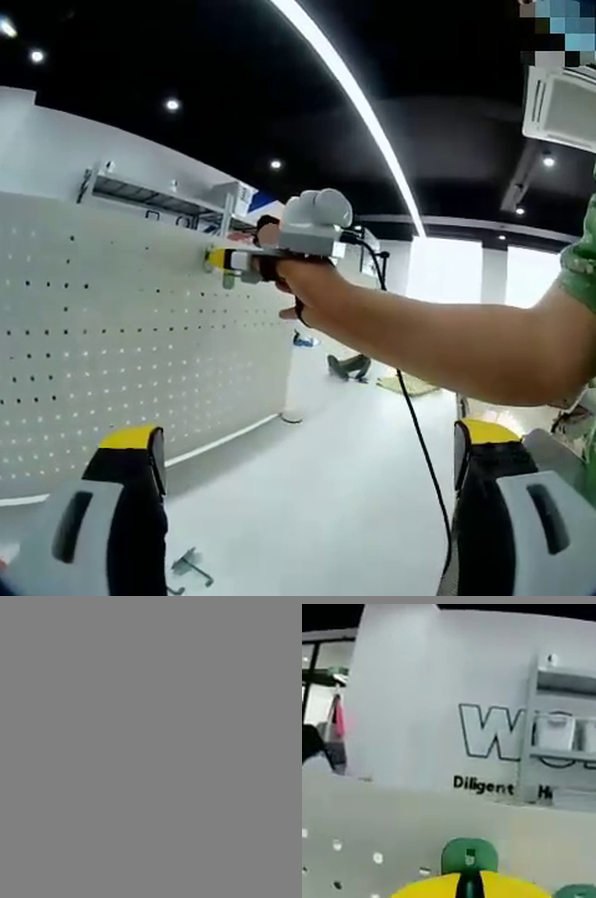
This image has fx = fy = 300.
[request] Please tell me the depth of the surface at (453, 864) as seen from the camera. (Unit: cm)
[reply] roughly 12.5cm
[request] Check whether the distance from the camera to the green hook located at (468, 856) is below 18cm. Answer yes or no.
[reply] yes
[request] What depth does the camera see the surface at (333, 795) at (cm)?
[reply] roughly 15.4cm
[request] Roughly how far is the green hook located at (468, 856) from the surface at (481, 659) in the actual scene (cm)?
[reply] roughly 262.7cm
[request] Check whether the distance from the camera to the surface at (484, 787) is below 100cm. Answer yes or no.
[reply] no
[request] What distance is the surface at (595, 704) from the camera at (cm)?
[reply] roughly 236.6cm
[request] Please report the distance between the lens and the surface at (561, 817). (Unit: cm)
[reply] roughly 12.7cm
